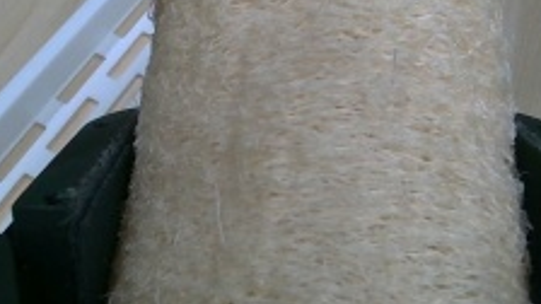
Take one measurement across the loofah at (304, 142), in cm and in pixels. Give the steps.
Actual span ≈ 4.9 cm
Edges: (136, 142), (513, 142)
Span in the image = 513 − 136 = 377 px
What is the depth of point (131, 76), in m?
0.182
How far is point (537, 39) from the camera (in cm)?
19.7
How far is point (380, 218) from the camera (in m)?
0.053
